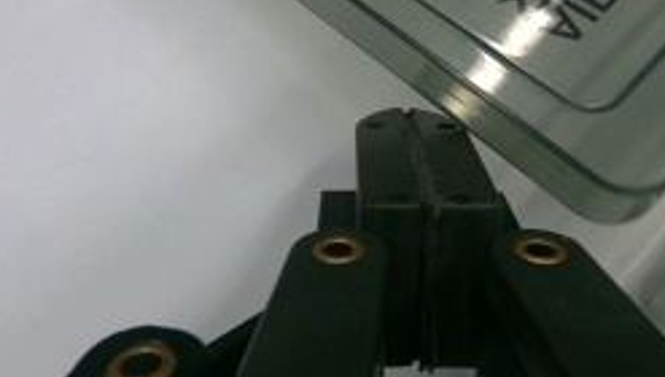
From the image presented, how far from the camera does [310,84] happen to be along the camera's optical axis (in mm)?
124

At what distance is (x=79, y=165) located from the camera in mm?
123

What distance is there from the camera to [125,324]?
0.353ft

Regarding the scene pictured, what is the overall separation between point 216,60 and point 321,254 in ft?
0.224

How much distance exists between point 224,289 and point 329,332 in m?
0.049

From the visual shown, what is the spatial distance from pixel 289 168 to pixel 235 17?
0.041 meters

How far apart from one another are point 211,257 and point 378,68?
0.051 metres

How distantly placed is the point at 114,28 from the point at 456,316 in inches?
4.02

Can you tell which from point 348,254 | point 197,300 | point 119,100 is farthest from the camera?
point 119,100

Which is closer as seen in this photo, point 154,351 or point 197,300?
point 154,351

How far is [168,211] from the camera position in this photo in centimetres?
11.6

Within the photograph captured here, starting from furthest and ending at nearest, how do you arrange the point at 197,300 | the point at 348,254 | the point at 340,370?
the point at 197,300 → the point at 348,254 → the point at 340,370

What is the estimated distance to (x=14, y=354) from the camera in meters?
0.108

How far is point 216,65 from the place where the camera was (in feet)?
0.423

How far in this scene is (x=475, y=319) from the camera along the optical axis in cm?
8.5

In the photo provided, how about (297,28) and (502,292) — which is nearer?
(502,292)

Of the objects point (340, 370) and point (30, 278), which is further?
point (30, 278)

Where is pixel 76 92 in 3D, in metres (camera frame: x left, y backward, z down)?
(0.056, -0.131, -0.021)

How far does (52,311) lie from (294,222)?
1.86 inches

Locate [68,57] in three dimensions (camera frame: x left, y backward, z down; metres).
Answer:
(0.059, -0.135, -0.030)

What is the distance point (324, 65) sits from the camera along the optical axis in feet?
0.412

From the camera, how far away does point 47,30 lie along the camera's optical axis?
139 mm

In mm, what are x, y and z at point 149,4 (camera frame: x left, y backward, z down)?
(42, -139, -43)
